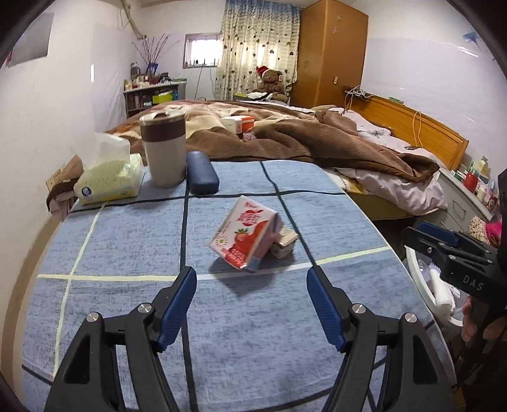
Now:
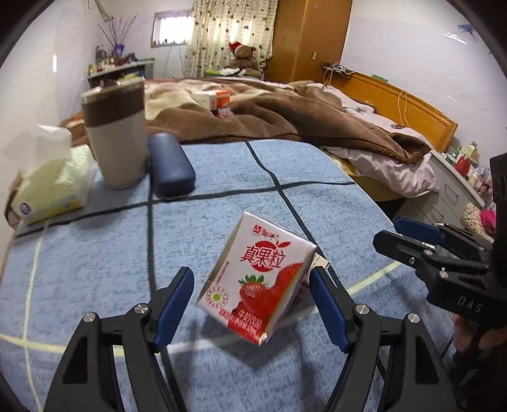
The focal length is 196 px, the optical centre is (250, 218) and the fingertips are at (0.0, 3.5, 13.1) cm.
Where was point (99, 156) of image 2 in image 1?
[150, 163]
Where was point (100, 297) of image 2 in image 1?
[145, 247]
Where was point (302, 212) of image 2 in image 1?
[292, 210]
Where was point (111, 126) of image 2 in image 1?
[161, 143]
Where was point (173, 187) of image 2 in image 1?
[203, 188]
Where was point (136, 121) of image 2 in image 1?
[179, 142]
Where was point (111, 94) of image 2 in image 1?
[162, 122]
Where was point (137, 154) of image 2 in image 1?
[178, 165]
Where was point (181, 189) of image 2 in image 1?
[208, 190]
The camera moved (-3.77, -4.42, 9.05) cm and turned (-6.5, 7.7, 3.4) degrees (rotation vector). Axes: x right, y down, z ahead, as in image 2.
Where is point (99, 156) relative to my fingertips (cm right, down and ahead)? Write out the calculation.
In image 1: (150, 163)
Lens distortion: too large to triangulate
Depth ≈ 17.4 cm
Right of the camera ≈ -18.3 cm
Down from the camera ≈ -7.5 cm
From the fingertips = (right, down, depth) - fingertips = (-18.3, -7.5, 17.4) - (0.0, 3.5, 13.1) = (-18.3, -11.0, 4.3) cm
Between the fingers? no
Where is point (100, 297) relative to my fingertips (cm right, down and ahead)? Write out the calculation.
In image 1: (145, 247)
Lens distortion: too large to triangulate
Depth ≈ 11.8 cm
Right of the camera ≈ -12.7 cm
Down from the camera ≈ 6.7 cm
From the fingertips = (right, down, depth) - fingertips = (-12.7, 6.7, 11.8) - (0.0, 3.5, 13.1) = (-12.7, 3.2, -1.3) cm
Between the fingers? no
